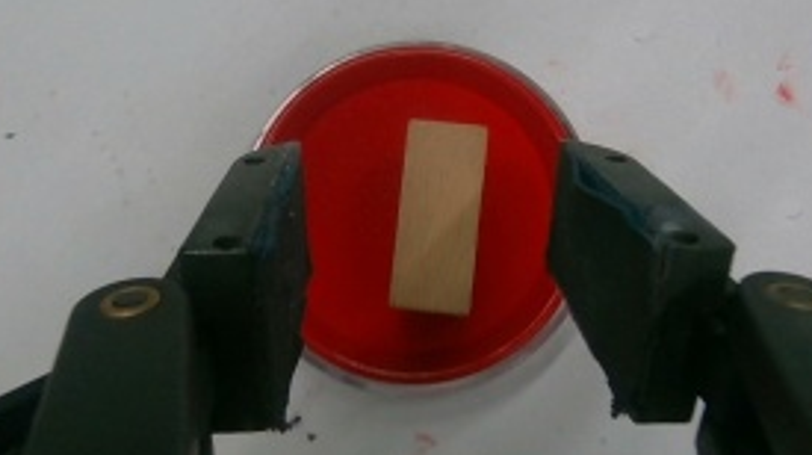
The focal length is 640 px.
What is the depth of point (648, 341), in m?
0.081
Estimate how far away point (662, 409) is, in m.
0.084
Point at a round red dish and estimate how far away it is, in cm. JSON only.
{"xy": [352, 178], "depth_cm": 14.7}
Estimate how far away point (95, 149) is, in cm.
16.5
